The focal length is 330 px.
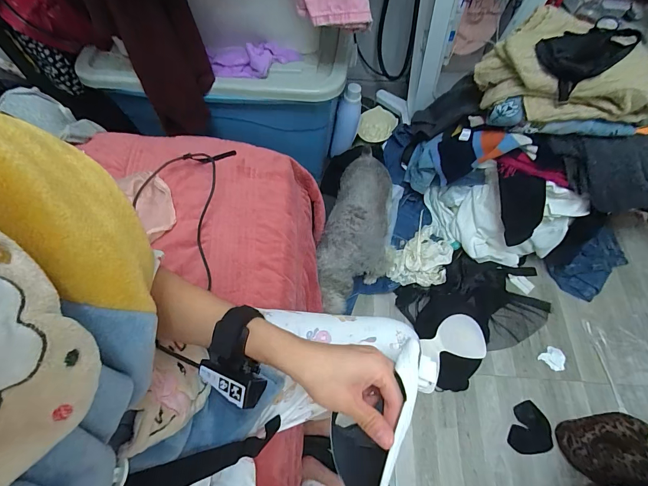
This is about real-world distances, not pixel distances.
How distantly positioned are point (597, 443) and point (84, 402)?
3.577 feet

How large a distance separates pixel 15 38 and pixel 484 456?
1.683 m

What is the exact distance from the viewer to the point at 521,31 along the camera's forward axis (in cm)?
74.4

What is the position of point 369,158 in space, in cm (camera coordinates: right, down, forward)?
(12.5, -22.9, 90.6)

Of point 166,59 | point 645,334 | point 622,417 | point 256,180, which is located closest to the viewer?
point 256,180

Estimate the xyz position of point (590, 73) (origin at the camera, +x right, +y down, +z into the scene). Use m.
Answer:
(0.530, -0.337, 0.666)

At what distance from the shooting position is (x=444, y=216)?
3.516 feet

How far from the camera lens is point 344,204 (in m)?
0.876

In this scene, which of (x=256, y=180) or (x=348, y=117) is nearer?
(x=256, y=180)

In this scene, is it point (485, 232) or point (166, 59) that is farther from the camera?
point (485, 232)

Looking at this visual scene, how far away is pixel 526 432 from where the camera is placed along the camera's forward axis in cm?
87.0

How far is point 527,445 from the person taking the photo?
0.857m

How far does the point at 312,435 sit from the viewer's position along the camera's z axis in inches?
32.07

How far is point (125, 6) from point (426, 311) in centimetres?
104.6

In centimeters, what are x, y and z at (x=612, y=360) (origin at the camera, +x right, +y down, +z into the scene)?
(82.6, 33.7, 95.3)

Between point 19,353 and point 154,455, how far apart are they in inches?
9.55

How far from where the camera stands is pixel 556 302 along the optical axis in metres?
1.032

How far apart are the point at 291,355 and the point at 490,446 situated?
836 millimetres

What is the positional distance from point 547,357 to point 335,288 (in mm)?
659

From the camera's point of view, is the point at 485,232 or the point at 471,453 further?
the point at 485,232

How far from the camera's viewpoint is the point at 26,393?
16.8cm

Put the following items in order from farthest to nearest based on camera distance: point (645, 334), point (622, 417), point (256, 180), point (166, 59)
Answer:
point (645, 334) > point (622, 417) > point (166, 59) > point (256, 180)

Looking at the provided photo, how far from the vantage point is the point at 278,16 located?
0.875 meters
